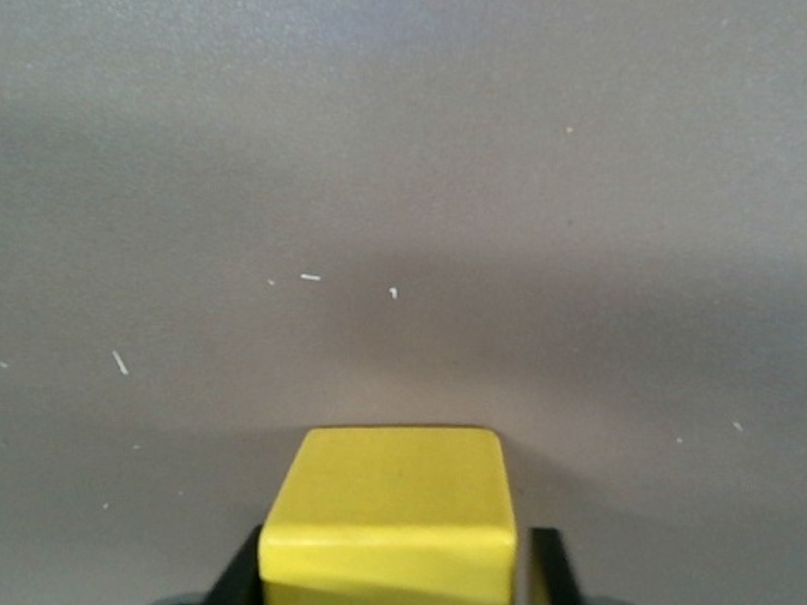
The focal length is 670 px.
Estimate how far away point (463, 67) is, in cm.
15.0
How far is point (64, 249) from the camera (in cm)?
16.1
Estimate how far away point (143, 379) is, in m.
0.170
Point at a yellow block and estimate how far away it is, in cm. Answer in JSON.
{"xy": [389, 533], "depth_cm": 12.8}
